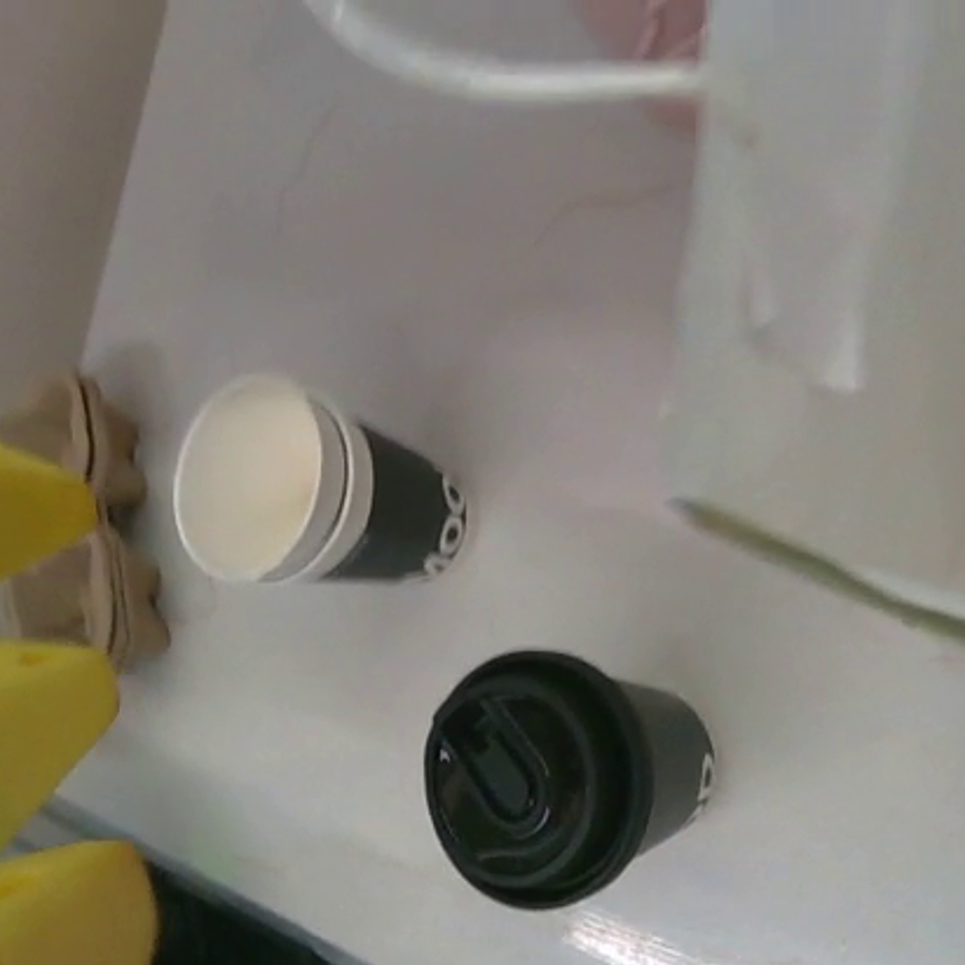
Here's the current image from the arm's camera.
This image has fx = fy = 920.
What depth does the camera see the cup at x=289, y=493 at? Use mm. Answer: The camera is 390 mm from the cup at x=289, y=493.
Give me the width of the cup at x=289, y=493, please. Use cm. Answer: Roughly 7.7 cm.
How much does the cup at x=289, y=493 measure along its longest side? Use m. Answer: Around 0.126 m long.
